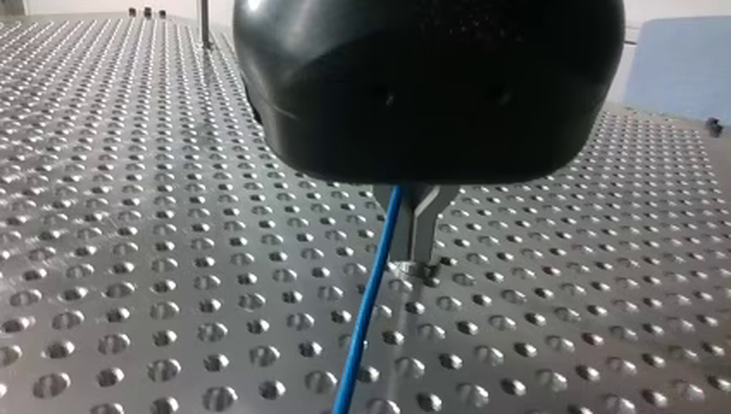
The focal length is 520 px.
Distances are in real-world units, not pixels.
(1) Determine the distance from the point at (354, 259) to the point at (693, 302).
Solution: The actual distance between the point at (354, 259) and the point at (693, 302) is close to 14.1 centimetres.
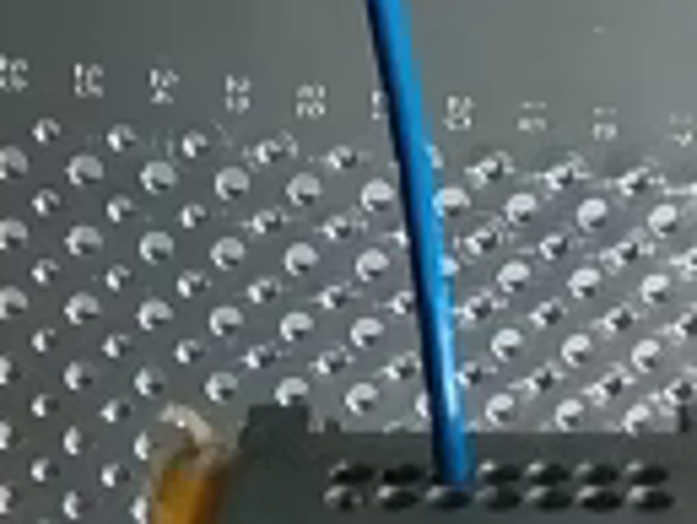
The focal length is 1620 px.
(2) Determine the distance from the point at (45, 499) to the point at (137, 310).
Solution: The actual distance between the point at (45, 499) and the point at (137, 310) is close to 6.5 centimetres.
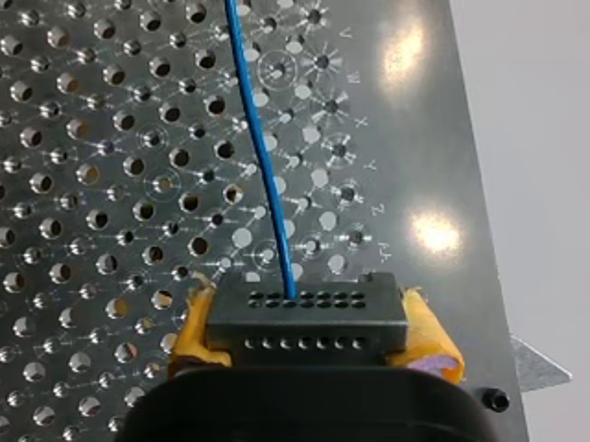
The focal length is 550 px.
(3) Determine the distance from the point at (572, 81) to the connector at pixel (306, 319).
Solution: The actual distance between the point at (572, 81) and the connector at pixel (306, 319) is close to 22.0 centimetres.
